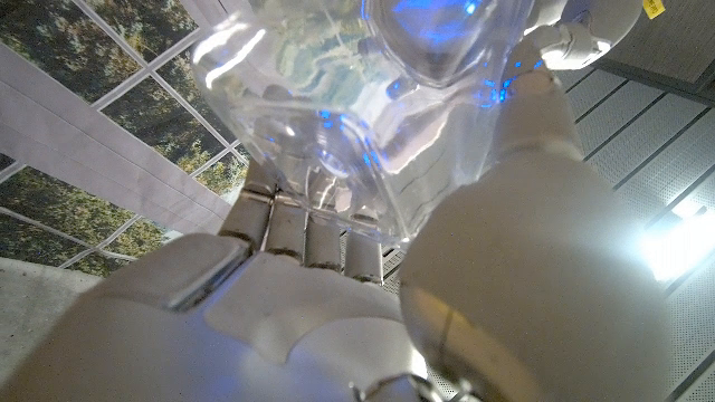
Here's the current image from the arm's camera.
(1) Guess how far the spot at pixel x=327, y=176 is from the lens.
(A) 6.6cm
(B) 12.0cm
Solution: B
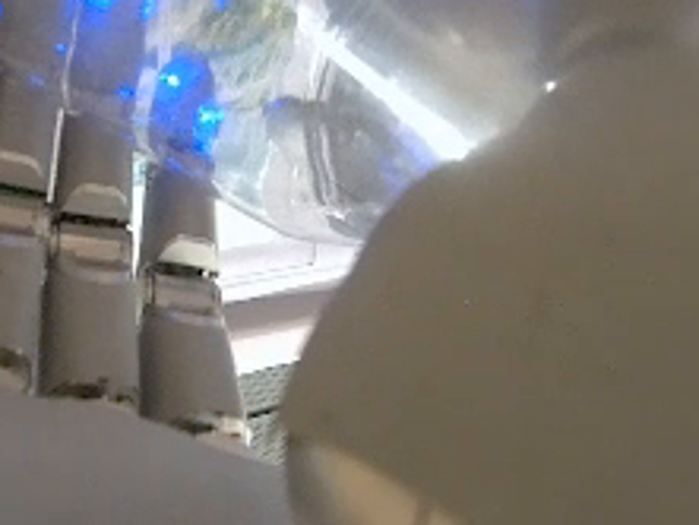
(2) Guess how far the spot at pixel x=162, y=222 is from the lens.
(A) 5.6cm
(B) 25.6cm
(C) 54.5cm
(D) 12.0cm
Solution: D
